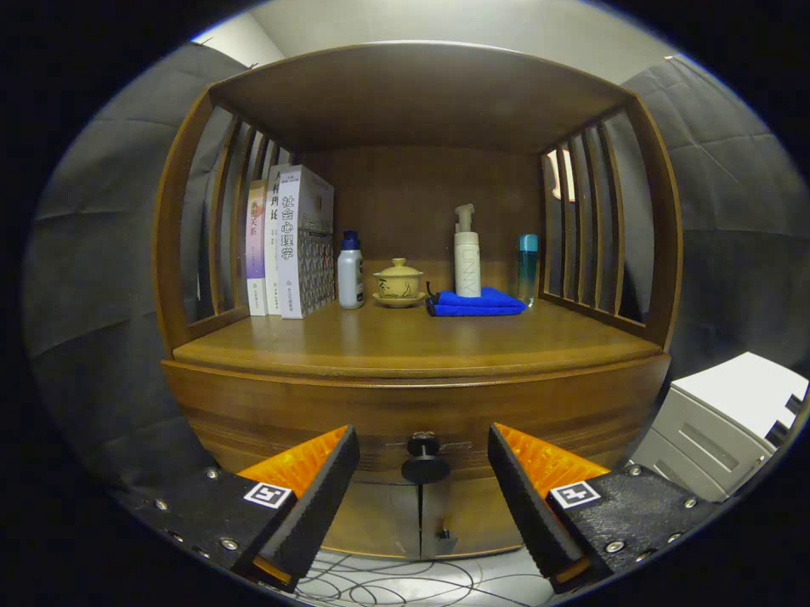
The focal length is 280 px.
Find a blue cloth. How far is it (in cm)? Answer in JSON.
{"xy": [492, 303], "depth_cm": 38.9}
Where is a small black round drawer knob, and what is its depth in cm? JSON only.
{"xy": [424, 469], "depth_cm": 18.2}
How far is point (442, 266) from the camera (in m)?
0.54
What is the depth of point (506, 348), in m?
0.26
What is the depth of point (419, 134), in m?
0.42
